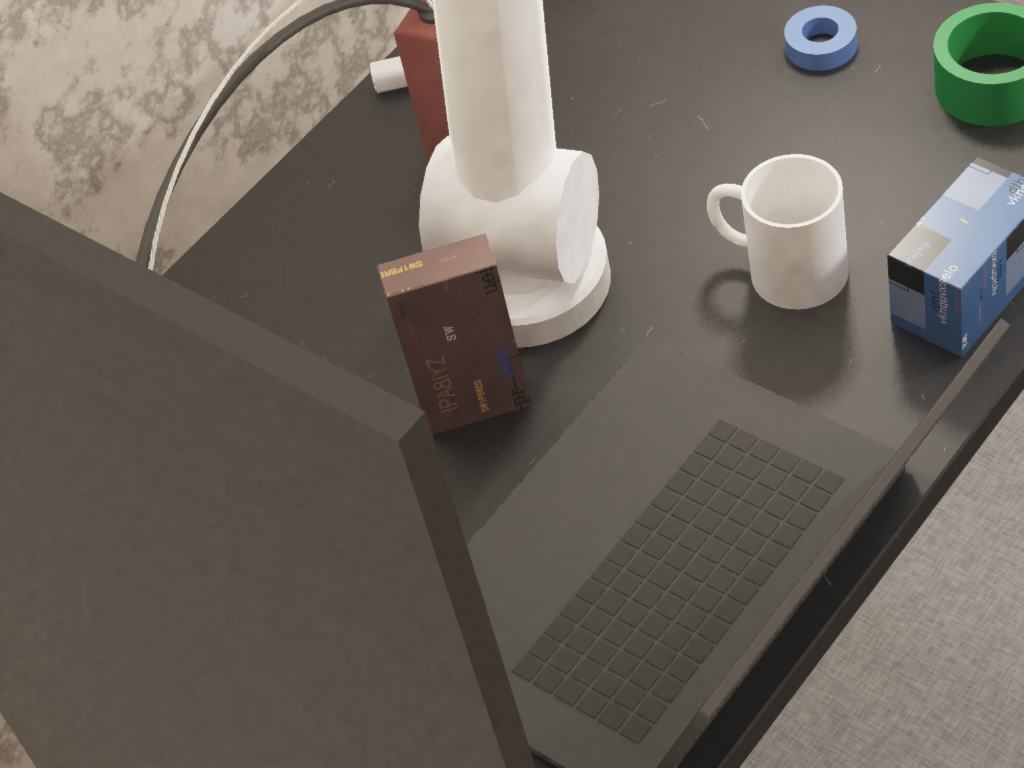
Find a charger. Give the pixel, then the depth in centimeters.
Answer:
(388, 75), 202.0 centimeters

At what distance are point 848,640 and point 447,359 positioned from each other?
1.080 m

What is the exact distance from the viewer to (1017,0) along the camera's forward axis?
328.4cm

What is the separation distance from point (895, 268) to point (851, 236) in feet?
0.411

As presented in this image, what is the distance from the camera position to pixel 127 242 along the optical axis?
224.9 cm

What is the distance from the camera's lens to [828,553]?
1.391 meters

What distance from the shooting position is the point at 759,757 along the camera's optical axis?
8.423 feet

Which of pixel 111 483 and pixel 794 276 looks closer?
pixel 111 483

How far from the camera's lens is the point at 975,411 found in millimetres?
1702

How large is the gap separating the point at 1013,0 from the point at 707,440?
178.2cm

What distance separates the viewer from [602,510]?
1.686 m

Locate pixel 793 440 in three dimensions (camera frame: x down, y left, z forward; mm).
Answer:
(42, -211, 1698)

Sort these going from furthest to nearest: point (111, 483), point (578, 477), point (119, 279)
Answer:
point (578, 477), point (111, 483), point (119, 279)

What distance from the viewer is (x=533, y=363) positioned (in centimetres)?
180.5

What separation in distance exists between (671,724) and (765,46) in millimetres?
696

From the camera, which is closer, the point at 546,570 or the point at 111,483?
the point at 111,483

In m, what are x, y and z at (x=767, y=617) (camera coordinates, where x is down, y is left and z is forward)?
(0.165, -0.181, 1.603)

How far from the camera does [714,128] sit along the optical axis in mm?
1939
